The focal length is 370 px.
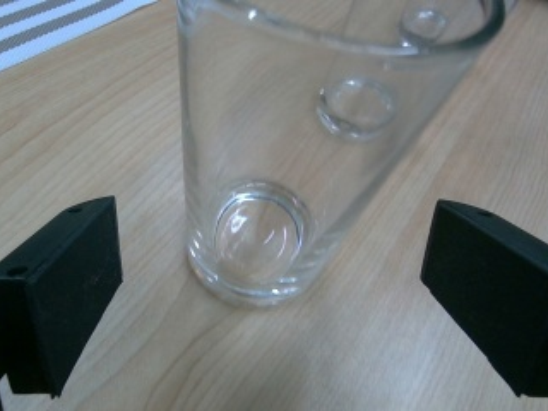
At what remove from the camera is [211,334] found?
13.5 centimetres

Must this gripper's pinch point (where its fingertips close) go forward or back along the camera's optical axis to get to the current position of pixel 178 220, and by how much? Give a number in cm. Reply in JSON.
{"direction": "forward", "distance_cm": 4.6}

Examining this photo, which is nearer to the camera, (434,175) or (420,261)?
(420,261)

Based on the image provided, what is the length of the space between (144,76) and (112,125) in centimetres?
4.4

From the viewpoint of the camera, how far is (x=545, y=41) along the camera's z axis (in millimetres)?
314

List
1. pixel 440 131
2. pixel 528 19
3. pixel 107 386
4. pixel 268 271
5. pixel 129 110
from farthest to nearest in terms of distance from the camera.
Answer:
pixel 528 19 > pixel 440 131 > pixel 129 110 > pixel 268 271 > pixel 107 386

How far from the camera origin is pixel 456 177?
0.206m

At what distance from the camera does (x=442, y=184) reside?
7.91 inches

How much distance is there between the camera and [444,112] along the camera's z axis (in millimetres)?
238

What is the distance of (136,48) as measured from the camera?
22.5 centimetres

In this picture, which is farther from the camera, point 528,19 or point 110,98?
point 528,19

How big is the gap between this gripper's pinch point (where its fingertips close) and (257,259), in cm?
3.5

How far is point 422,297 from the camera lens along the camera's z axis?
16.0 centimetres

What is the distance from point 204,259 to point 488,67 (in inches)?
9.96

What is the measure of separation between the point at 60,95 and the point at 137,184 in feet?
0.250

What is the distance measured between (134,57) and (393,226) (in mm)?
177

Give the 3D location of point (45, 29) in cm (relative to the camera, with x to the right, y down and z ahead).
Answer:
(-14.4, -11.1, 22.0)

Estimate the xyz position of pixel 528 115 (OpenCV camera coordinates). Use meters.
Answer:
(0.160, -0.057, 0.250)

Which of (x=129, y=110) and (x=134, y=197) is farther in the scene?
(x=129, y=110)

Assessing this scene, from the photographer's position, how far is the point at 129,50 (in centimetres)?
22.2

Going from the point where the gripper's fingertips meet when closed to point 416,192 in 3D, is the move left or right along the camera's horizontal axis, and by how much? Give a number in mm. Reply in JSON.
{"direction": "right", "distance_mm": 73}

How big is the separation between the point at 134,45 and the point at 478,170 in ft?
0.705

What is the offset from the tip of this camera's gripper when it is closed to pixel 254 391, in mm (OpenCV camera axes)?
(-5, 56, 13)

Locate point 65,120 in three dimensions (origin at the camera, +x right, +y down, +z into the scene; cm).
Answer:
(-10.6, -4.3, 18.0)

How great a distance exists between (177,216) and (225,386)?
71mm

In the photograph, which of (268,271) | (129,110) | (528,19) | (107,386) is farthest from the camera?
(528,19)

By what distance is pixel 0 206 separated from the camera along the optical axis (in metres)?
0.147
